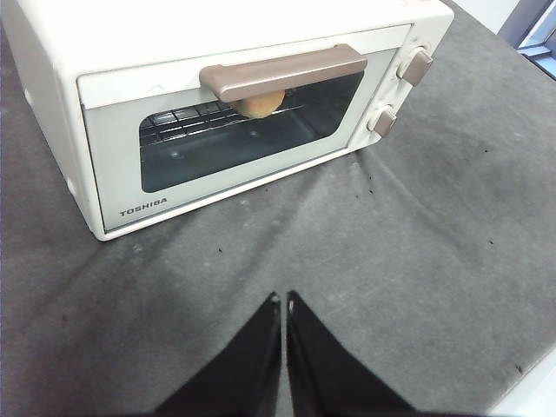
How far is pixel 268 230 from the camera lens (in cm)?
43.2

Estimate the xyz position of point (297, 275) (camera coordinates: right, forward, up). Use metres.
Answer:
(0.013, 0.406, -0.069)

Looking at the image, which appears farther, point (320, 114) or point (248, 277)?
point (320, 114)

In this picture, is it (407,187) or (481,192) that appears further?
(481,192)

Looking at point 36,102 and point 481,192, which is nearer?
point 36,102

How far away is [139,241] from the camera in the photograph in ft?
1.264

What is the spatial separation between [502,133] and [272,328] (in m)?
0.715

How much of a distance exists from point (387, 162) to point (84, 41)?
0.417 metres

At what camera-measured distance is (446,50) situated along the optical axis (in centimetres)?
81.3

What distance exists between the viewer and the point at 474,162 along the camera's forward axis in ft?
1.995

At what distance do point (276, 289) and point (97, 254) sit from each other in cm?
17.1

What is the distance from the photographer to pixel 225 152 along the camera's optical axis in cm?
45.9

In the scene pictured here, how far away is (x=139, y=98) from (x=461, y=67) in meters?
0.727

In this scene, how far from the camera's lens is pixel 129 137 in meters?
0.276

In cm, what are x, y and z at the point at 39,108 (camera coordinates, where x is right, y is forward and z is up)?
(-21.8, 35.2, 9.0)

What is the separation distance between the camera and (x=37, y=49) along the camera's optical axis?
0.802ft

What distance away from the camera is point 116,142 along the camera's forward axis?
27.3 centimetres
